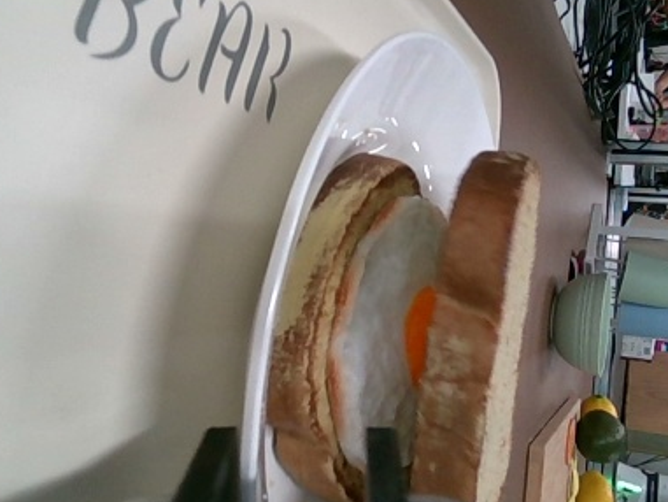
Please find the distance between the fried egg at (383, 323) and the gripper's fingertips. Report lengths in mm. Answer: Approx. 52 millimeters.
the plate at (390, 97) or the top slice at (483, 309) closer to fingers Answer: The top slice.
